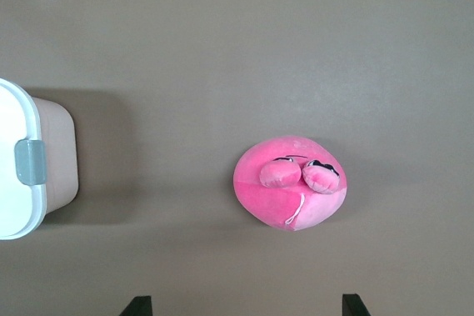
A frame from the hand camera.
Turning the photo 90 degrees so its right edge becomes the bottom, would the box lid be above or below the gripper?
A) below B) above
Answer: B) above
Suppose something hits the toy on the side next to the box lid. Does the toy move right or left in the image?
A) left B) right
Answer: B) right
